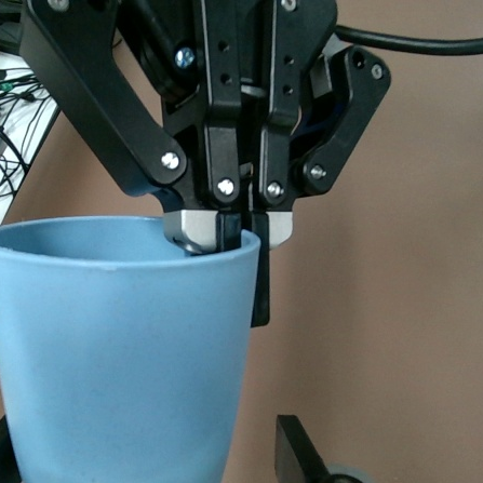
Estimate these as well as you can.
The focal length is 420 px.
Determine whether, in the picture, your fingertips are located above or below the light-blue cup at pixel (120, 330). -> below
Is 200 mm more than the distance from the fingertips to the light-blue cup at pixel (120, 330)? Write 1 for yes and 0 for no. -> 1
